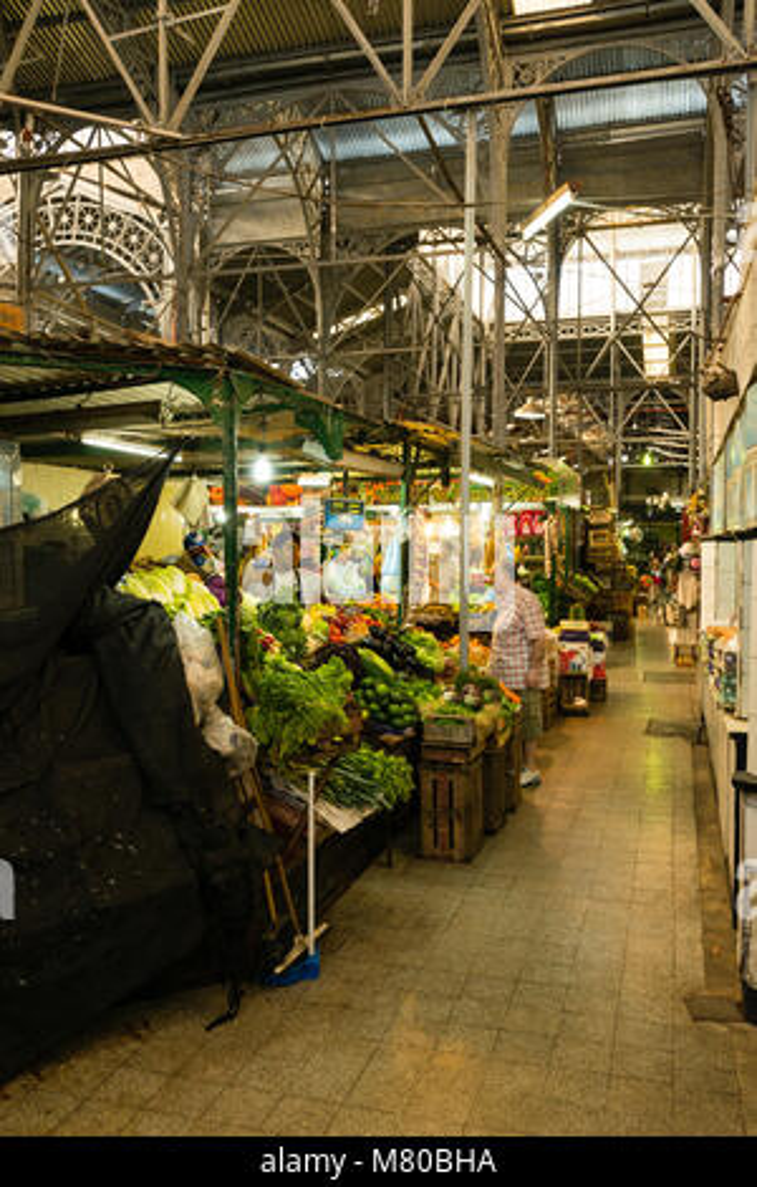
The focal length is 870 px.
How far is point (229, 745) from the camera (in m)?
4.539
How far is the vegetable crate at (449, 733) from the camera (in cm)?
642.2
